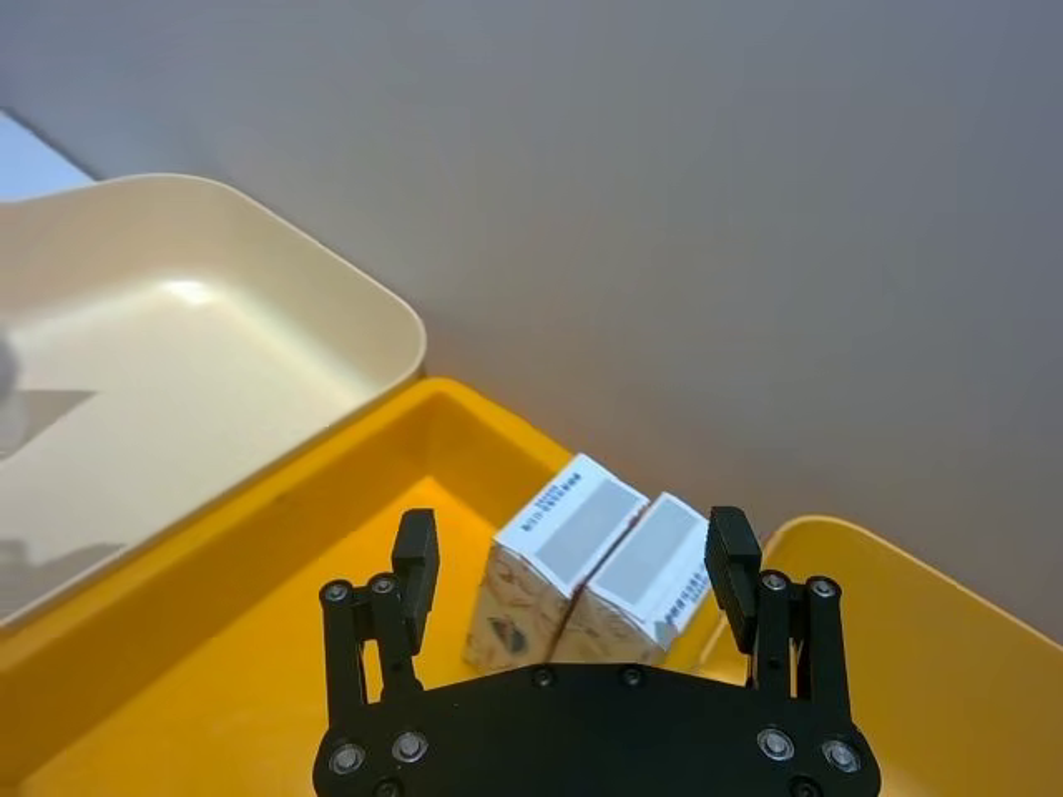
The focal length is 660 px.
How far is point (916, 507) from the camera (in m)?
0.25
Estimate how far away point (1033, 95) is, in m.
0.17
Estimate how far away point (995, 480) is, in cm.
22.5
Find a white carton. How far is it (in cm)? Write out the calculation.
Position in the image: (558, 538)
Edges: (496, 539), (577, 590)
Span in the image = √((577 - 496)² + (590 - 539)²) = 96 px
Physical span ≈ 3.4 cm
Depth = focal length · physical span / span in the image = 660 · 3.4 / 96 = 23.4 cm
